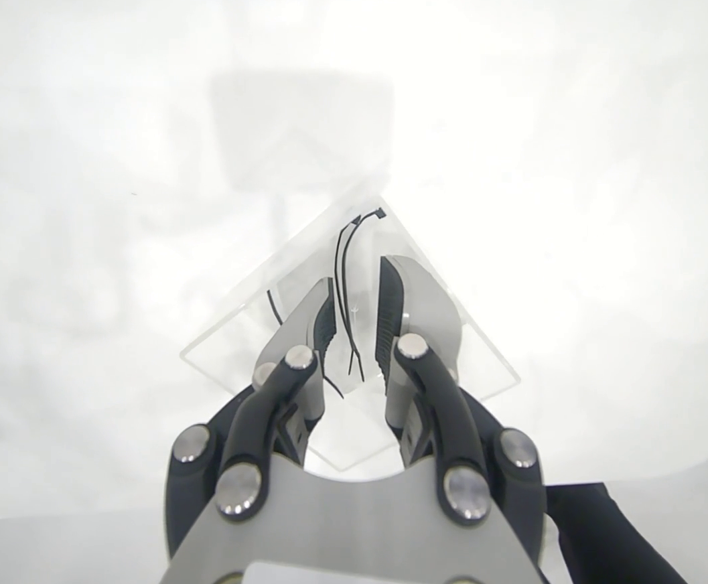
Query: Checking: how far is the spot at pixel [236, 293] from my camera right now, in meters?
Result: 0.153 m
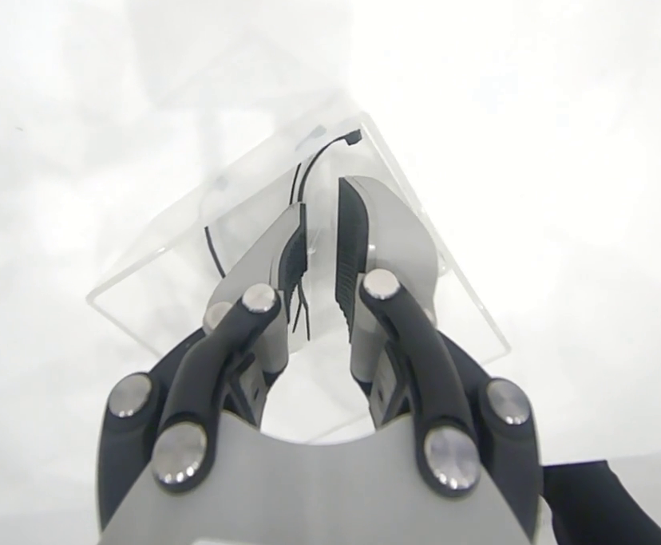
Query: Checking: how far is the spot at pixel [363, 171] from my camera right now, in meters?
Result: 0.132 m
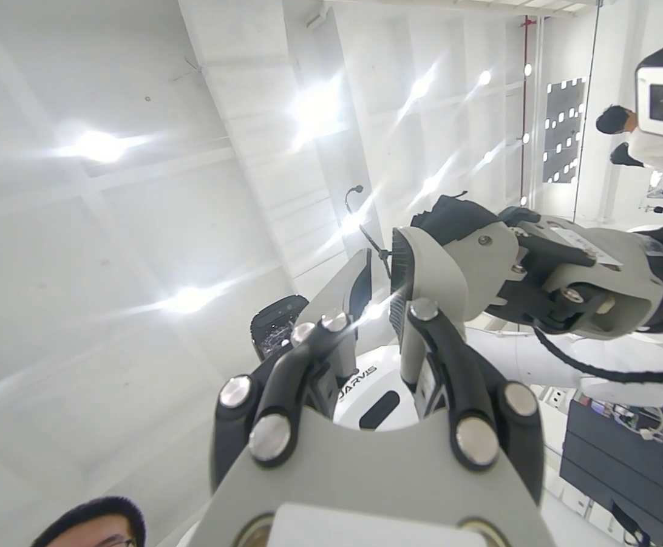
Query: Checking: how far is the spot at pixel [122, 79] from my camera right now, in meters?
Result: 2.095 m
